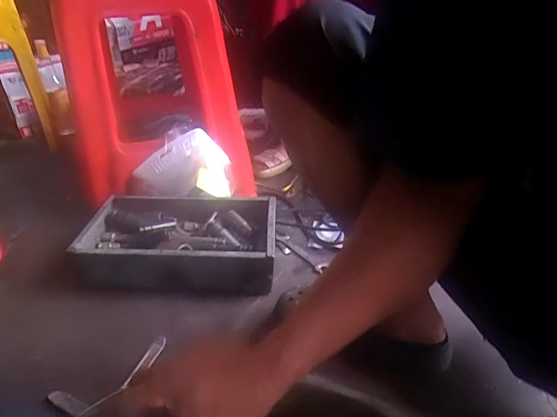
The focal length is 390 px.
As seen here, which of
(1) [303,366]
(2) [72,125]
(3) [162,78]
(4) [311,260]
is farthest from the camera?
(2) [72,125]

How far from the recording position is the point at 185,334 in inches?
23.57

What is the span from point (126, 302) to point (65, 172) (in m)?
0.917

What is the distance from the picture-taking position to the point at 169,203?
795 millimetres

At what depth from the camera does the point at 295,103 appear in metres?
0.381

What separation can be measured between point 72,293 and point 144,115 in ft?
1.871

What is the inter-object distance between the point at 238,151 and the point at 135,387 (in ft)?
2.357

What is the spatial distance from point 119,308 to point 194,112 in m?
0.803

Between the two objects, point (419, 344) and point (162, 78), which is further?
point (162, 78)

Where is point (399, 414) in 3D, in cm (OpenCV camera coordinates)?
(11.0, 18.7, 35.0)

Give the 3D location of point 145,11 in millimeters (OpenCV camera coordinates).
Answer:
(-267, -396, 779)

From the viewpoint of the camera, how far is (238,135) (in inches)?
36.97

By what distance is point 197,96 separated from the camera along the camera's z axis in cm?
124.9

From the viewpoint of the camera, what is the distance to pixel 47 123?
128.7 centimetres

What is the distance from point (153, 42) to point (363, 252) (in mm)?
1584

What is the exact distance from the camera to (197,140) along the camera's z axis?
78.3cm

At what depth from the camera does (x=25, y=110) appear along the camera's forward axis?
1.245 metres

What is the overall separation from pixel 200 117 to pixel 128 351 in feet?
2.978

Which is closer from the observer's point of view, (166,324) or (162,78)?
(166,324)

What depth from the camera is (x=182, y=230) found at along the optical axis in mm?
802

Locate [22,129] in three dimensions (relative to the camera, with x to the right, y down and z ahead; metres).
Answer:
(-0.852, -0.265, 1.290)

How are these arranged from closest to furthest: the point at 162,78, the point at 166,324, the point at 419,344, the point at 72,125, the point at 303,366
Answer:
1. the point at 303,366
2. the point at 419,344
3. the point at 166,324
4. the point at 162,78
5. the point at 72,125

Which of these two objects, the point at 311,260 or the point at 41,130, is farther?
the point at 41,130
